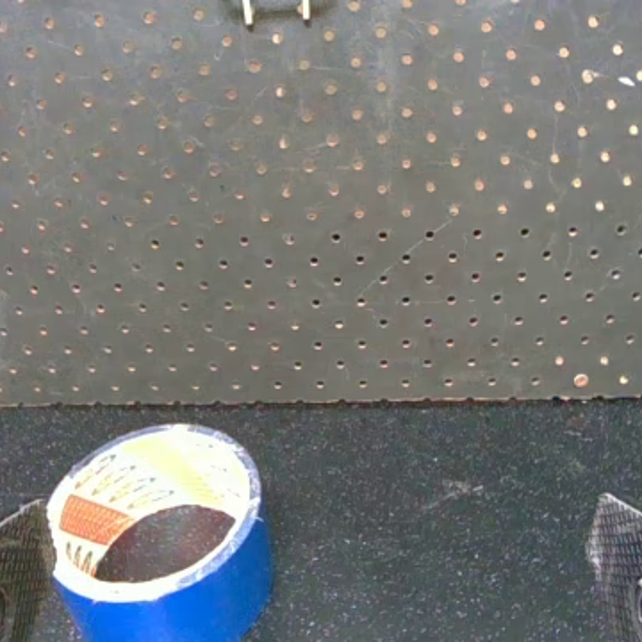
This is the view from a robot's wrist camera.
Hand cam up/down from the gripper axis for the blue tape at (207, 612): Down.
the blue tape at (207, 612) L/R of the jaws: Left.
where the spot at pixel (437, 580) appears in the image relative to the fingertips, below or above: Below.
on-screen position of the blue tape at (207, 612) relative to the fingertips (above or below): Below.
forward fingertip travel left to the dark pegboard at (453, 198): 9in.
